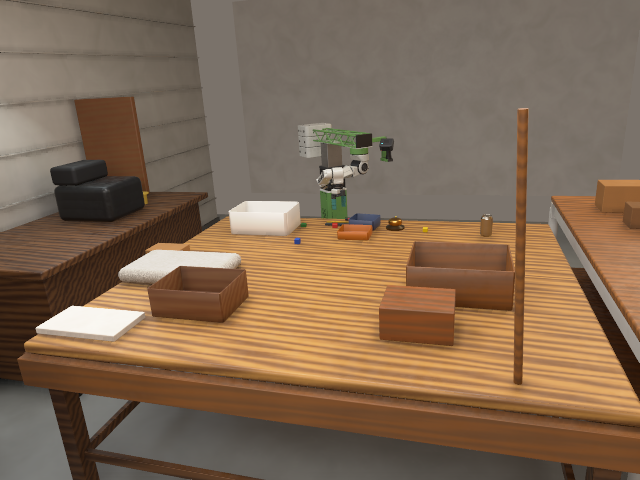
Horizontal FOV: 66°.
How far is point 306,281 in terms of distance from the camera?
2530mm

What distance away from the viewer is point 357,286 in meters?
2.436

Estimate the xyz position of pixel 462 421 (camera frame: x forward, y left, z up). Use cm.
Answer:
(157.5, -45.3, -57.7)

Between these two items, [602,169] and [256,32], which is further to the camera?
[256,32]

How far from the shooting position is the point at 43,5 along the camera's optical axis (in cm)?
392.4

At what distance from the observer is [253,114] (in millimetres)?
8090

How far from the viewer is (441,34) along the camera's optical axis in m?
6.966

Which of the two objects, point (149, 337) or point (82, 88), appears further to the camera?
point (82, 88)

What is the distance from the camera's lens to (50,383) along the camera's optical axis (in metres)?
2.046

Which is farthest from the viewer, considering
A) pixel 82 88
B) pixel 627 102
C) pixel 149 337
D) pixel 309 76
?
pixel 309 76

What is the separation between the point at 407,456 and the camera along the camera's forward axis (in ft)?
8.283

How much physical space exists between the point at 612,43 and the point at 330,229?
5.457 metres

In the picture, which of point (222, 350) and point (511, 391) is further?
point (222, 350)

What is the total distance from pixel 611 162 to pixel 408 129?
9.338 feet

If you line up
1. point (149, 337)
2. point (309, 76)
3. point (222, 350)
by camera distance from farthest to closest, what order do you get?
point (309, 76) → point (149, 337) → point (222, 350)

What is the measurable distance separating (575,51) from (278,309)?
6307 mm

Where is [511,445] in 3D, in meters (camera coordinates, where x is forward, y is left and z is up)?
(1.555, -0.601, -0.645)

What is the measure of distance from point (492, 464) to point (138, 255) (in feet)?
8.993

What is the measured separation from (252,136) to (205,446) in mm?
6242

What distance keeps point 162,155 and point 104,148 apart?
4.174 ft

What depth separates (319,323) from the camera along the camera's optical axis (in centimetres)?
209.5

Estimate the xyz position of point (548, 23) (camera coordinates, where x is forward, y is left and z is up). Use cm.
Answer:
(657.8, -303.1, 287.2)

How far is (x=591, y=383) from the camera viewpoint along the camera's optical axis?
5.270 ft
